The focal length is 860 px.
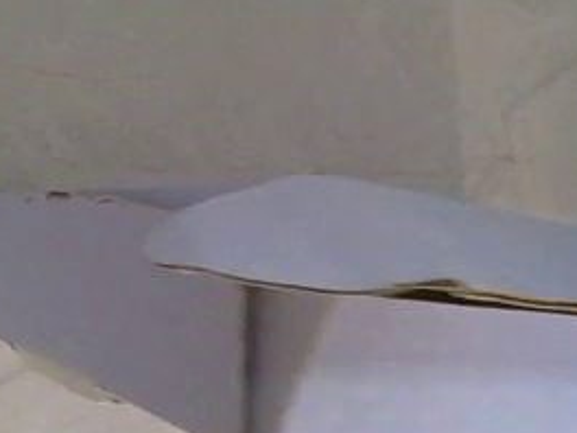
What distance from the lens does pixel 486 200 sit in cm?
33.9

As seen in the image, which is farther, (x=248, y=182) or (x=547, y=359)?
(x=248, y=182)

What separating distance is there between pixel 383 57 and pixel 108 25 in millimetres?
105

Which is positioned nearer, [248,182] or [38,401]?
[38,401]

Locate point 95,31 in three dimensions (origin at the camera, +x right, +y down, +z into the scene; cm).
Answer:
(-5.3, -5.1, 23.0)

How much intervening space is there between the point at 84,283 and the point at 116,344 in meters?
0.01

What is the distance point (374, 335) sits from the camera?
0.11m

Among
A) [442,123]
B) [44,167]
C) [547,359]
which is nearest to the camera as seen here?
[547,359]

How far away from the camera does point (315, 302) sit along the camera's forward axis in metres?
0.10

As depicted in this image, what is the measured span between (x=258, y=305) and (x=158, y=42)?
152 millimetres

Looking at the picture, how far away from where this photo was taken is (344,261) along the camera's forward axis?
98mm

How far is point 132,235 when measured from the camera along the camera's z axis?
0.423 feet

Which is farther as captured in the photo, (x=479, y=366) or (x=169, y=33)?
(x=169, y=33)

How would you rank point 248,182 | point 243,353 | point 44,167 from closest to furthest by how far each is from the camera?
point 243,353
point 44,167
point 248,182

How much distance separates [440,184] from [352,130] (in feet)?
0.16

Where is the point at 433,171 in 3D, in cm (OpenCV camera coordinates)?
(5.2, -1.6, 32.0)

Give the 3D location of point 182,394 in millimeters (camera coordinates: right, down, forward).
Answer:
(-15, 25, 118)

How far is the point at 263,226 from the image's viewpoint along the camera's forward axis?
0.10 meters

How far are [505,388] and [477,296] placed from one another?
0.02 meters

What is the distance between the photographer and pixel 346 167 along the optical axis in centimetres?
29.2

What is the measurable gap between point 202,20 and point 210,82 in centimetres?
1.8

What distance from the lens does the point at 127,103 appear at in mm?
239

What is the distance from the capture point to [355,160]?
0.29 meters
